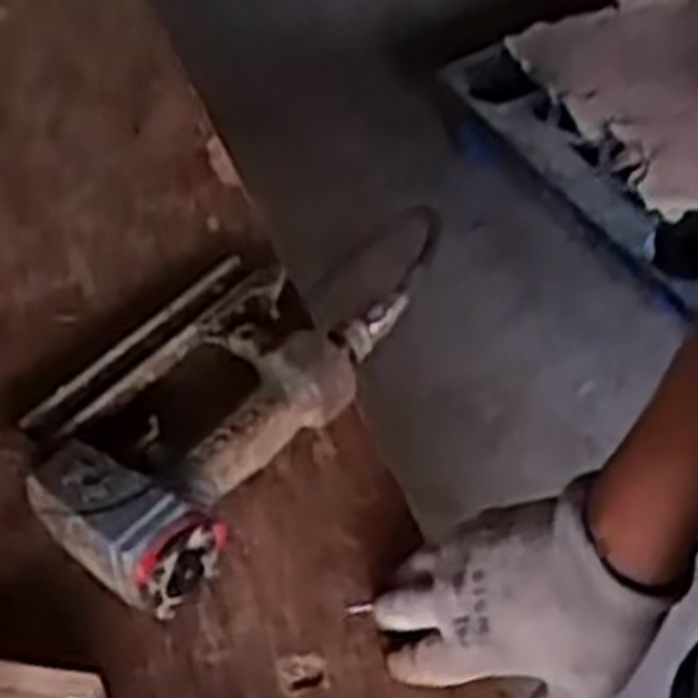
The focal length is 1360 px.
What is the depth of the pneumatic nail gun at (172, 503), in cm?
82.2
